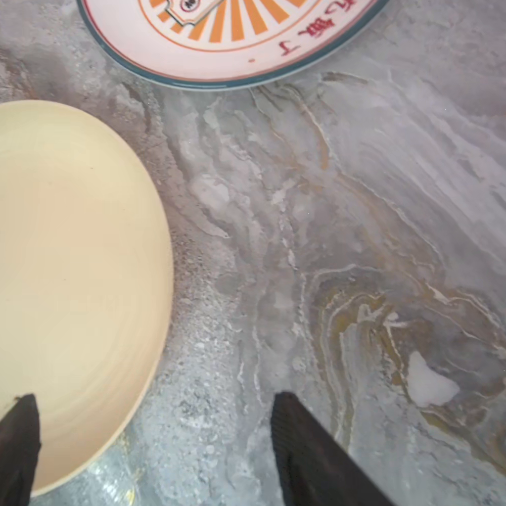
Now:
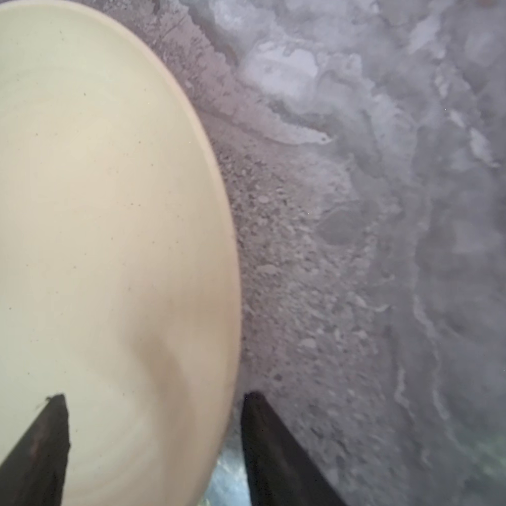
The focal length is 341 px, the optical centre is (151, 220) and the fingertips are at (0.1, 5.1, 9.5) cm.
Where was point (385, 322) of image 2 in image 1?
[239, 338]
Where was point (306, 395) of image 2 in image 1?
[194, 374]
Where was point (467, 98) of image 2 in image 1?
[290, 234]
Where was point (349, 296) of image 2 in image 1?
[224, 322]
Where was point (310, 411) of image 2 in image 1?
[195, 383]
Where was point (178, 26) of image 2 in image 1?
[158, 145]
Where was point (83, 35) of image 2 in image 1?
[103, 141]
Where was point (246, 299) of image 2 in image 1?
[172, 317]
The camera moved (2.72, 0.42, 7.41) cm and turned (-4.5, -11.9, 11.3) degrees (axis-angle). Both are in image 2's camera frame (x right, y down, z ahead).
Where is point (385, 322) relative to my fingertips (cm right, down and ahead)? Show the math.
Same point in image 1: (239, 338)
Lens distortion: small
With the camera's turn undone = (239, 338) rotated by (4.5, 11.9, -11.3) degrees = (338, 290)
Parallax in x = 338 - 385 = -47 px
Pixels from centre = 338 - 151 = 187 px
Depth = (focal length · move right - pixels from centre · move ahead) / parallax = (341 · 2.72 - 187 · 7.41) / (-47) = (927.52 - 1385.67) / (-47) = -458.15 / (-47) = 9.7 cm
Right of the camera = (x - centre x) · depth / focal length = (385 - 151) · 9.7 / 341 = 6.7 cm
Down from the camera = (y - centre y) · depth / focal length = (322 - 220) · 9.7 / 341 = 2.9 cm
From the fingertips = (right, down, depth) - fingertips = (6.7, 2.9, 9.7) - (0.1, 5.1, 9.5) = (6.6, -2.2, 0.2) cm
Would closing now pinch that exact spot? no
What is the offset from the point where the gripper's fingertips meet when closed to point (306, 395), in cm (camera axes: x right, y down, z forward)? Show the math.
Same point in image 1: (194, 374)
Lens distortion: small, but non-square pixels can throw off triangulation
Depth by eye ≈ 9.8 cm
Right of the camera ≈ 4.5 cm
Down from the camera ≈ 4.7 cm
From the fingertips = (right, down, depth) - fingertips = (4.5, 4.7, 9.8) - (0.1, 5.1, 9.5) = (4.4, -0.4, 0.3) cm
Would closing now pinch that exact spot? maybe
